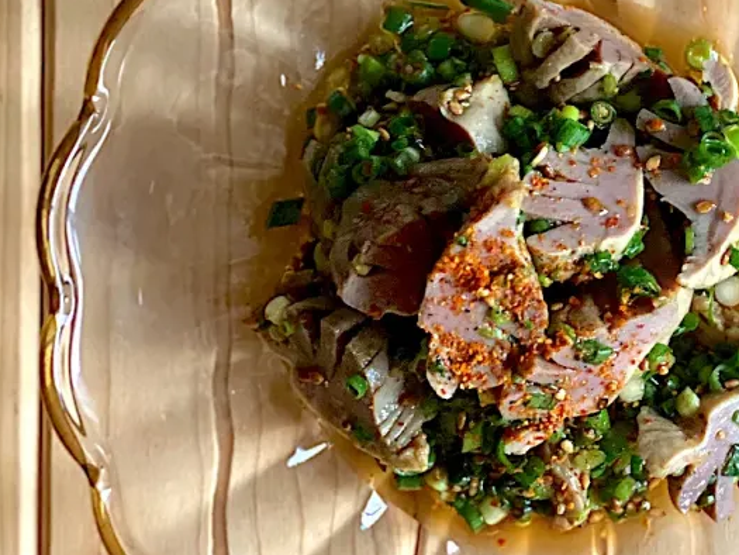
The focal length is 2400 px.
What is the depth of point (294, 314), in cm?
41.8
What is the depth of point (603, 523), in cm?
43.5
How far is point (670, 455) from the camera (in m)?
0.417
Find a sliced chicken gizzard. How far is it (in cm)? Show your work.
Position in the image: (483, 295)
Edge pixels: (463, 388), (511, 159)
Size in the image = √((511 − 463)² + (388 − 159)²) = 234 px
Physical size ≈ 3.9 cm
Depth = focal length × physical size / size in the image = 2400 × 3.9 / 234 = 40.0 cm
